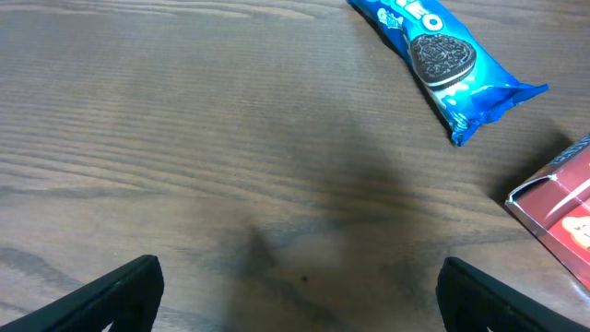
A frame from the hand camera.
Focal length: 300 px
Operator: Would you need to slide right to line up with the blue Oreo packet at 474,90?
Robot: Yes
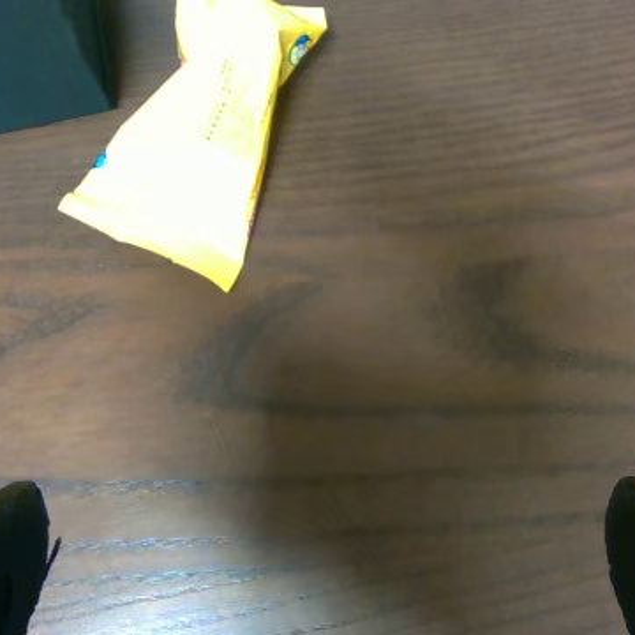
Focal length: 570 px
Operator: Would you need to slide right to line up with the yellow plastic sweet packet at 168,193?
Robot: No
